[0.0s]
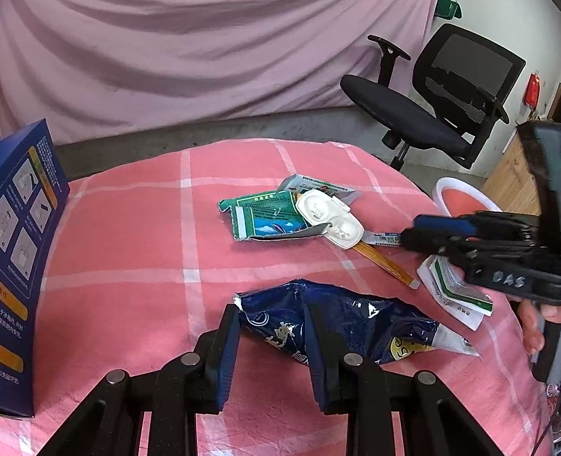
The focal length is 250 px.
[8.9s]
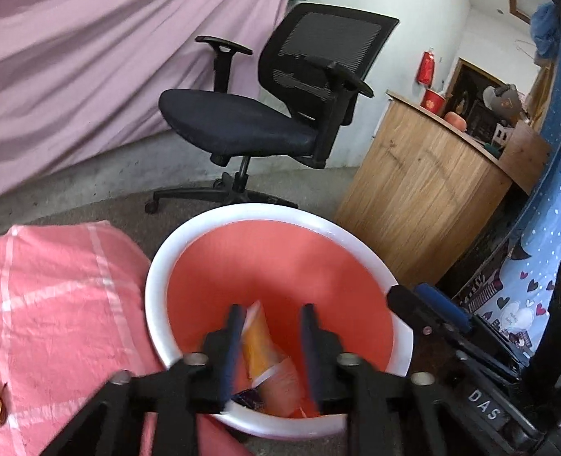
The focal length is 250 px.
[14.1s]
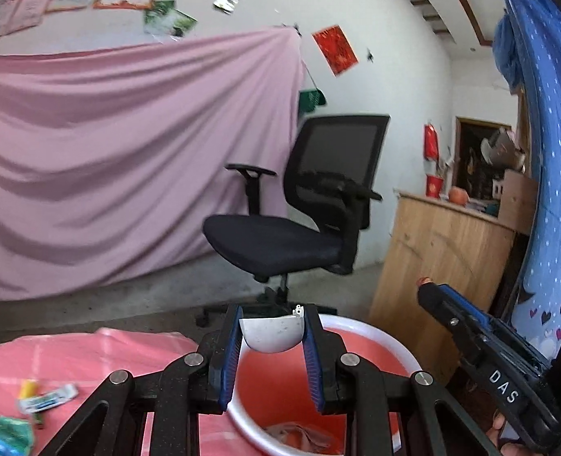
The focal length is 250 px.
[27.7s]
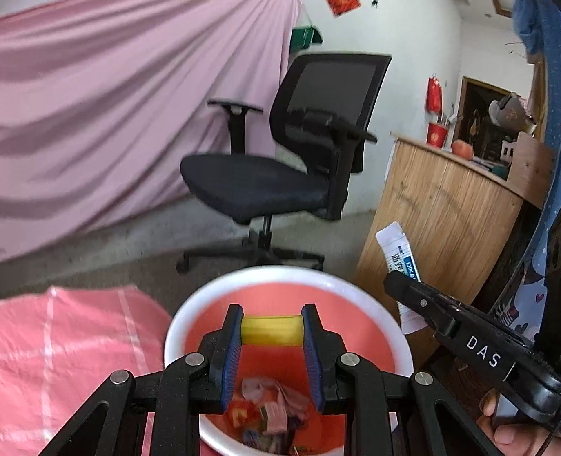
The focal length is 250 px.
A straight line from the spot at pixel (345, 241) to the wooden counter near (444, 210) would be 39in long.
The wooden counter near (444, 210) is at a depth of 22in.
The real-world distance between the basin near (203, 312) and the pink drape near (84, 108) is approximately 33in.
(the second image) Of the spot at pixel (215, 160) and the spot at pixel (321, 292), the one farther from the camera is the spot at pixel (215, 160).
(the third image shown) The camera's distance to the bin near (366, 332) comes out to 15in.
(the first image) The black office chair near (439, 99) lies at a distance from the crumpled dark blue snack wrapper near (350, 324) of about 45in.
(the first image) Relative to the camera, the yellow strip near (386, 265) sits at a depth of 7in.
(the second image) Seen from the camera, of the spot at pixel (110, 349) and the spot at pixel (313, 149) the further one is the spot at pixel (313, 149).
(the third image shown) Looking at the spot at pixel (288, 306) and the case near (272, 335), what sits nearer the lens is the case near (272, 335).
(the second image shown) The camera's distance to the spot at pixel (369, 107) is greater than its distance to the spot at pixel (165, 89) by 42in.
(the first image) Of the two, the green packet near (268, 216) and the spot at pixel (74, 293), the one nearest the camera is the spot at pixel (74, 293).
